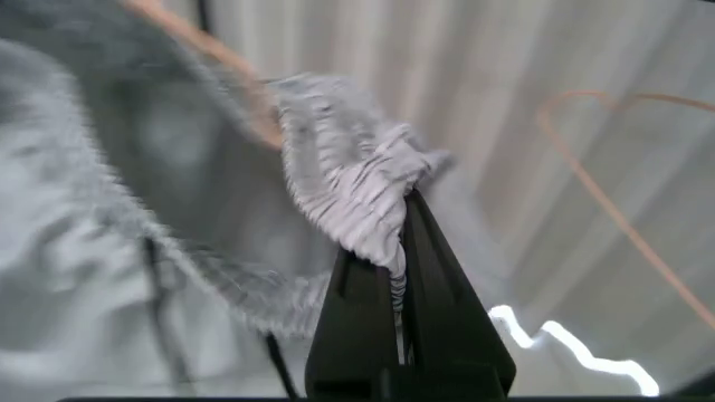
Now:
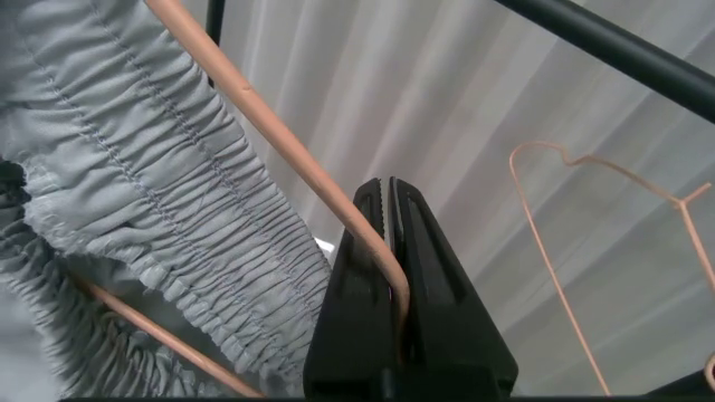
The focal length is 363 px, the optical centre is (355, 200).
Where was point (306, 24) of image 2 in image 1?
[295, 32]
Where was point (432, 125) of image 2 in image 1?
[449, 97]
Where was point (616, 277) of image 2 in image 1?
[688, 201]
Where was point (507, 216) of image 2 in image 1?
[551, 167]
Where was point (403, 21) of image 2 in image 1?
[391, 1]
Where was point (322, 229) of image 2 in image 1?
hidden
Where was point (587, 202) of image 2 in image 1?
[635, 132]
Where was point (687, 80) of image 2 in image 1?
out of view
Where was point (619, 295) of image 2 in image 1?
[696, 219]
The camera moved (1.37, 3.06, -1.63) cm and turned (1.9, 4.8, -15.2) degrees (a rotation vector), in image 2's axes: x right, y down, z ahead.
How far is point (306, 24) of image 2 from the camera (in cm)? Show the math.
Match in image 1: (295, 32)
Lens distortion: small
Without the rotation = (295, 32) rotated by (-1.9, -4.8, 15.2) degrees = (310, 31)
Parallax in y = 31 - 24 = 7 px, too small to triangulate
Estimated depth ≈ 108.0 cm
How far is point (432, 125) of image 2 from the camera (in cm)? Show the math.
Match in image 1: (449, 97)
Lens distortion: small
Without the rotation = (449, 97) rotated by (-1.9, -4.8, 15.2) degrees = (438, 135)
Parallax in y = 135 - 125 = 10 px
Pixels from centre = 135 - 200 = -65 px
Depth = (focal length * move down - pixels from centre * move ahead) / parallax = (363 * 3.06 - (-65) * (-1.63)) / 10 = (1110.78 - 105.95) / 10 = 1004.83 / 10 = 100.5 cm
